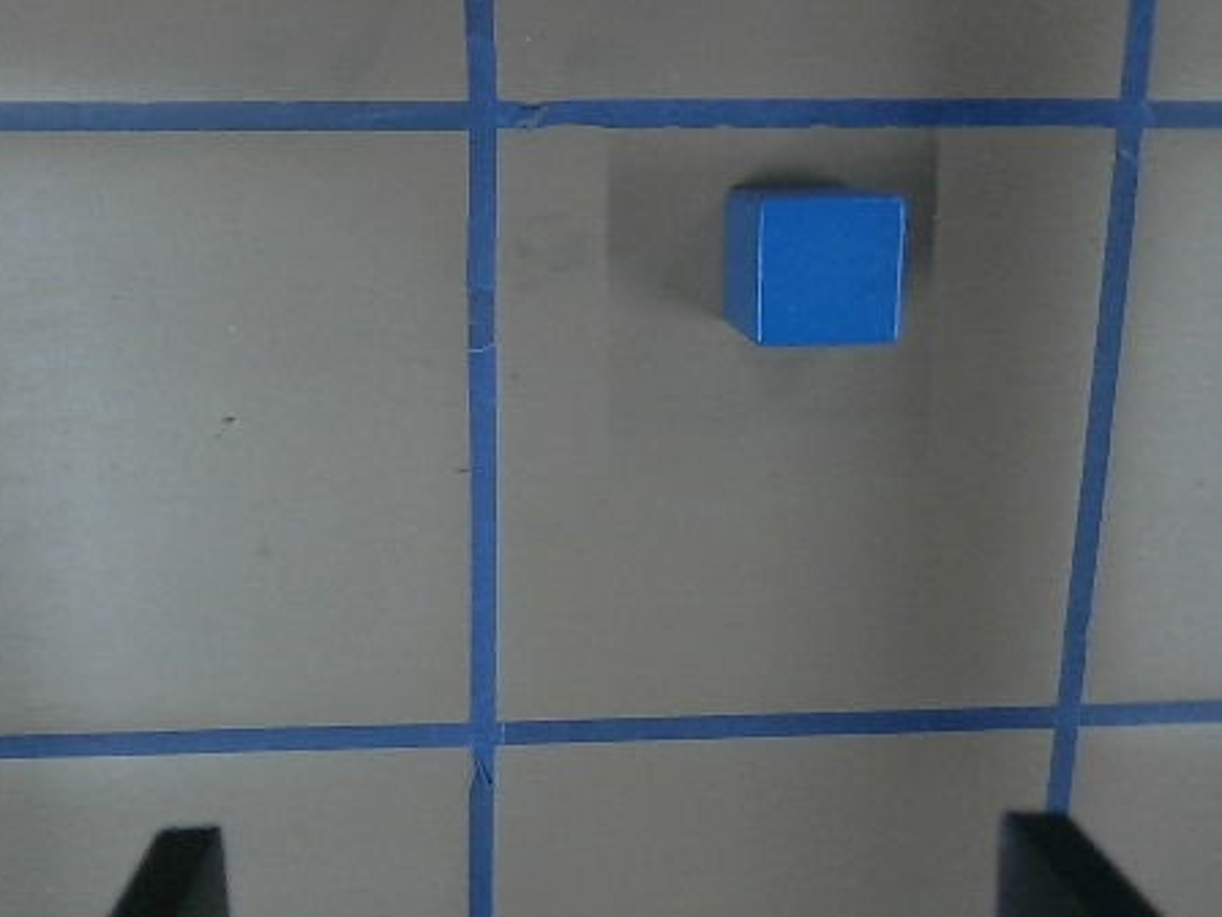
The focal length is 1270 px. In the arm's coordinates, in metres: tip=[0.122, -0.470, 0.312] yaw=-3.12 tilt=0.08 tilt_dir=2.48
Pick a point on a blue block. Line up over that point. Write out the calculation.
Blue block: pixel (816, 255)
Spot straight below the gripper: (496, 419)
Error right in the picture ≈ 0.104 m
Error up in the picture ≈ 0.061 m
Picture right, in the arm's axes = (cos(yaw), sin(yaw)) = (cos(-3.12), sin(-3.12)) = (-1.000, -0.022)
Picture up, in the arm's axes = (-sin(yaw), cos(yaw)) = (0.022, -1.000)
Move = error right × picture right + error up × picture up = 0.104 × (-1.000, -0.022) + 0.061 × (0.022, -1.000) = (-0.103, -0.063) m
Goal = tip + move = (0.122, -0.470) + (-0.103, -0.063) = (0.019, -0.533) m
Length of the move = √((-0.103)² + (-0.063)²) = 0.121 m
Lined up before the move (within 0.02 m)? 0.121 ≥ 0.02, so no
